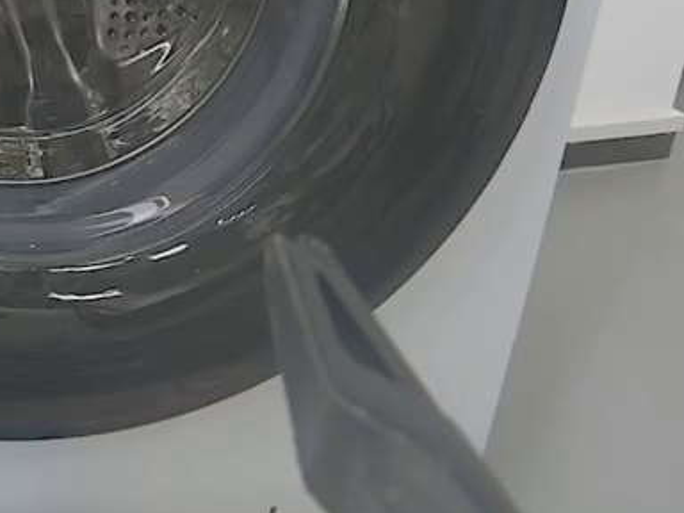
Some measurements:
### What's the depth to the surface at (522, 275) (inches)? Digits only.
24.0

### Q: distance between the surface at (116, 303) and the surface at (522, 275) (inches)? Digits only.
10.7

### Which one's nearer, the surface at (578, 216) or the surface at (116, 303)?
surface at (116, 303)

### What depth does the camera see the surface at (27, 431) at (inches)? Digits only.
18.7

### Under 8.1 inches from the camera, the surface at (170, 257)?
No.

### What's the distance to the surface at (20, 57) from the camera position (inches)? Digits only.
17.5

